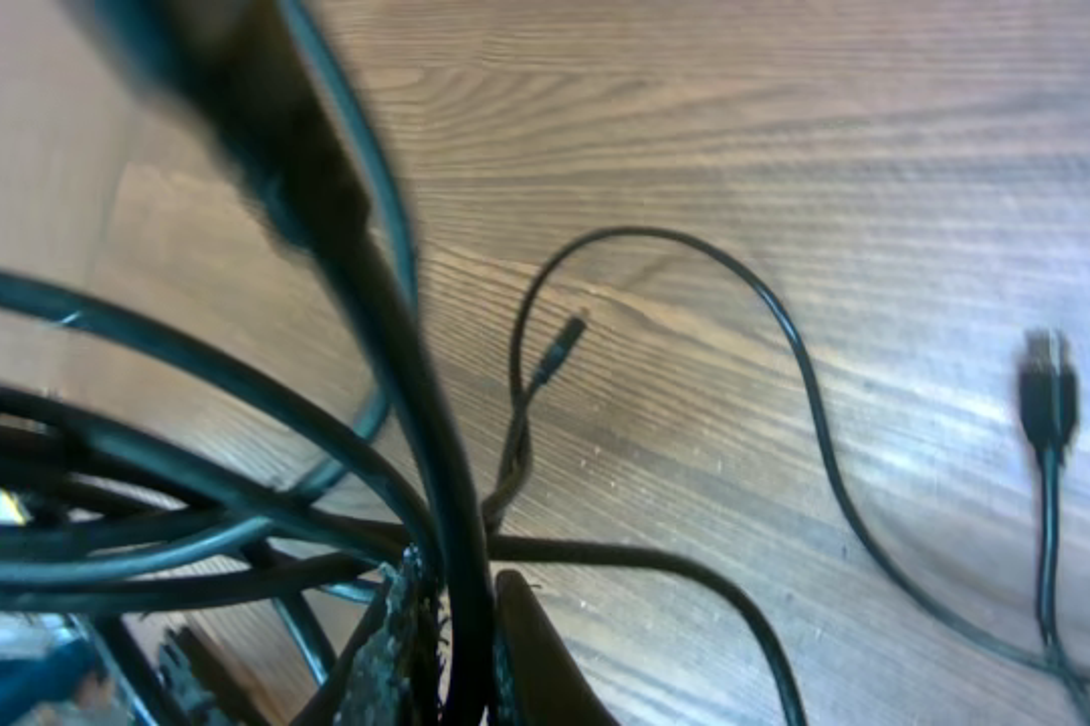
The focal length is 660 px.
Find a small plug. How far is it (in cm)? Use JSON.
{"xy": [1050, 382], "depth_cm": 24.4}
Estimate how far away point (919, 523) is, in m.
0.26
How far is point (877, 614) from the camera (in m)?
0.27
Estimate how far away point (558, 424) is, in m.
0.37
